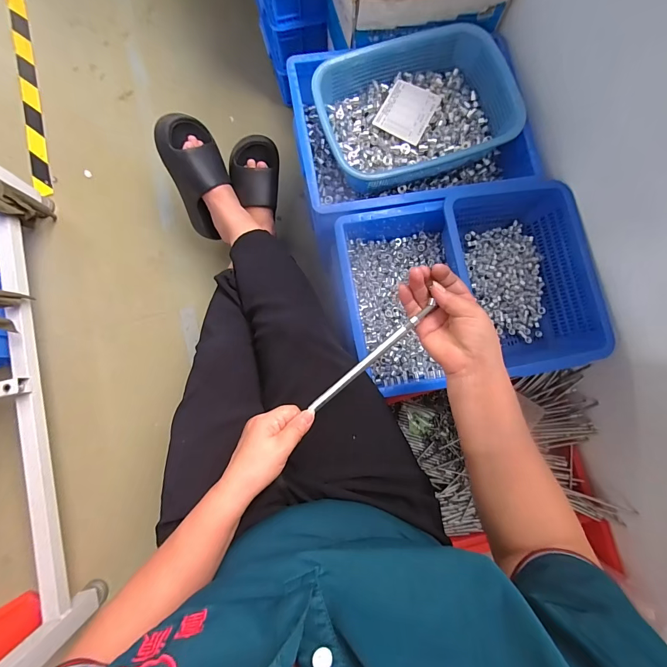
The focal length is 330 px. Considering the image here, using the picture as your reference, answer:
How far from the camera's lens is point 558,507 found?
1.074 feet

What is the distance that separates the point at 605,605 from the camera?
0.215 meters

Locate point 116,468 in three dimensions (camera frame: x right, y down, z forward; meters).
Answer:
(-0.533, 0.330, 0.817)

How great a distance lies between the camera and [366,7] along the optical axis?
1.809ft

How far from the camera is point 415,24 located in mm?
590

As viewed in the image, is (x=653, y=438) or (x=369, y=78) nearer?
(x=653, y=438)

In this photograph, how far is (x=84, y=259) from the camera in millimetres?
892

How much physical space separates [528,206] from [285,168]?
59.0cm

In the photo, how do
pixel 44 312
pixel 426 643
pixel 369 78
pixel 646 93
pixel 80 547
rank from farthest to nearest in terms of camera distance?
1. pixel 44 312
2. pixel 80 547
3. pixel 369 78
4. pixel 646 93
5. pixel 426 643

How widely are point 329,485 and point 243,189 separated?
62.2 centimetres

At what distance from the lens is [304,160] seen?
0.569 m

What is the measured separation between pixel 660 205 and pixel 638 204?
0.037 m

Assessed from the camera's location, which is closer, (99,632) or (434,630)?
(434,630)

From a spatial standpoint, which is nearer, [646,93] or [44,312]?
[646,93]

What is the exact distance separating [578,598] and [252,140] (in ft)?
2.730

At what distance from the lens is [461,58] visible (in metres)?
0.637

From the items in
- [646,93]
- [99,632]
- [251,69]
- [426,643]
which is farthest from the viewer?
[251,69]

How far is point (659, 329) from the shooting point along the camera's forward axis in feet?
1.628

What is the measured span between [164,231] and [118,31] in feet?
2.095

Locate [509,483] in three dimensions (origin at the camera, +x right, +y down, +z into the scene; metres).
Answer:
(0.181, 0.155, 0.342)

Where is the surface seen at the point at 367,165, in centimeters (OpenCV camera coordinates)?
(6.2, -30.5, 60.4)

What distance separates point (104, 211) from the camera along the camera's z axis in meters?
0.898

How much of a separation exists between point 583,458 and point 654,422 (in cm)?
19.7
